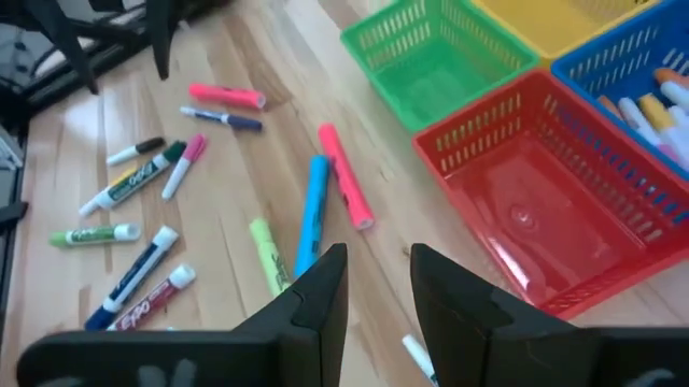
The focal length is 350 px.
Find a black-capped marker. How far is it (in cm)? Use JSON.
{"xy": [154, 143], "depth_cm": 43.6}
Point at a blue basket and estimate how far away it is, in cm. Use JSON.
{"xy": [606, 69], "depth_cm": 27.6}
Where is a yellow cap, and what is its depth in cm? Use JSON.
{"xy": [659, 117], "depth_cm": 25.9}
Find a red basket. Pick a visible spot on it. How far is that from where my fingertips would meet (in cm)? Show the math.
Where the fingertips would meet: at (379, 255), depth ~ 10.9 cm
Red basket: at (571, 204), depth ~ 26.2 cm
Forward = object depth - fingertip depth = 26.2 - 10.9 = 15.3 cm
Right of the fingertips ~ 15.9 cm
Down from the fingertips ~ -1.1 cm
Straight-line distance = sqrt(forward**2 + right**2 + down**2) = sqrt(15.3**2 + 15.9**2 + (-1.1)**2) = 22.1 cm
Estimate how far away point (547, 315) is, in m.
0.063
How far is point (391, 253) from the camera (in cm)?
28.8
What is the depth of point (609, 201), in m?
0.247
